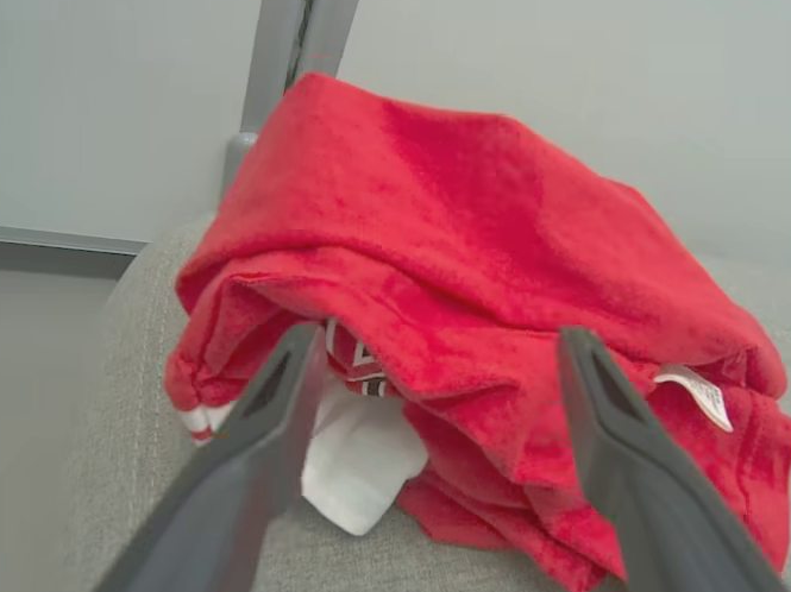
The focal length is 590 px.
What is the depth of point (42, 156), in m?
0.545
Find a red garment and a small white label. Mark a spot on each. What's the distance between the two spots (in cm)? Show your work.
Red garment: at (416, 226), depth ≈ 17.2 cm
Small white label: at (676, 375), depth ≈ 18.6 cm
Offset across the image ≈ 9.4 cm
Depth offset = 18.6 − 17.2 = 1.4 cm
Distance = √(offset across the image² + depth offset²) = √(9.4² + 1.4²) = 9.5 cm
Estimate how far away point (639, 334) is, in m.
0.182
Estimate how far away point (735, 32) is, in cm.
62.1
